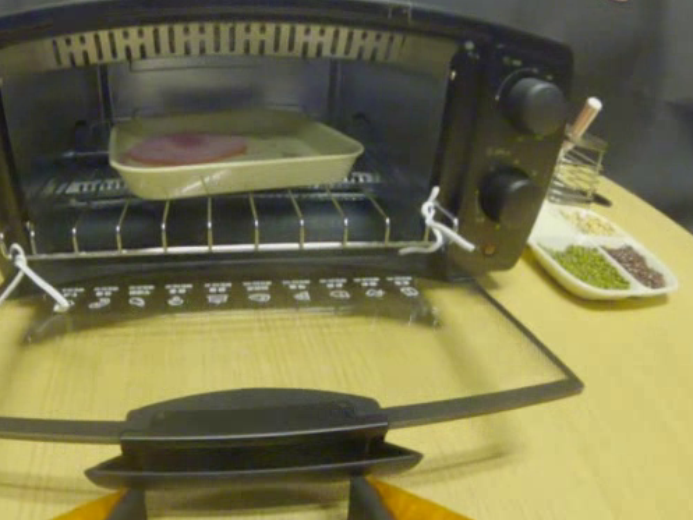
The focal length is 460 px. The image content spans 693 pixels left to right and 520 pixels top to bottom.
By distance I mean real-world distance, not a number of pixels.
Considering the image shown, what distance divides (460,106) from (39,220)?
0.853 feet

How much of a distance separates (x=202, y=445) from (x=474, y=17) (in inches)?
10.18

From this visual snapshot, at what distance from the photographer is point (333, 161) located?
0.265 m

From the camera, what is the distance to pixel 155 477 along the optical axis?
0.111 m

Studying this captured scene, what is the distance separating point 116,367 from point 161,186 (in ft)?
0.385

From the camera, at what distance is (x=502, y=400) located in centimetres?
16.1

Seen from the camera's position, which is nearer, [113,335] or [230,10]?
[230,10]

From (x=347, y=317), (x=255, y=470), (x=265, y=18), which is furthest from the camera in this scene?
(x=347, y=317)

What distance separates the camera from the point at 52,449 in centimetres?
14.8

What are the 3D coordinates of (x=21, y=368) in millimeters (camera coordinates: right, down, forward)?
(-170, 65, 183)

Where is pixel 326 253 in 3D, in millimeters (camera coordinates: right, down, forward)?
(-12, -5, 270)

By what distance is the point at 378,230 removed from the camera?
0.942 feet

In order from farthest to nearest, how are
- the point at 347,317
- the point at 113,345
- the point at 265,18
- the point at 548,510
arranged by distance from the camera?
the point at 347,317
the point at 113,345
the point at 265,18
the point at 548,510

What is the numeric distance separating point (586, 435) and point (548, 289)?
146 mm

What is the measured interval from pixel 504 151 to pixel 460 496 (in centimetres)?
20.4

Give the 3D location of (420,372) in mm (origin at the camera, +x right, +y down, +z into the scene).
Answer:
(41, 66, 228)

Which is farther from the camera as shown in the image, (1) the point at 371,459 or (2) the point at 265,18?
(2) the point at 265,18

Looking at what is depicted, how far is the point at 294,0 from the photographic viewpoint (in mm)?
182

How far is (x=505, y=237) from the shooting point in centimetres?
28.0

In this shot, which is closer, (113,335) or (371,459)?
(371,459)

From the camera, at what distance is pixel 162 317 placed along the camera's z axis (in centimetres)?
24.0

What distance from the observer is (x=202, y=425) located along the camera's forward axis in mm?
122

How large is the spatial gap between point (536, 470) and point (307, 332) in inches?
5.90
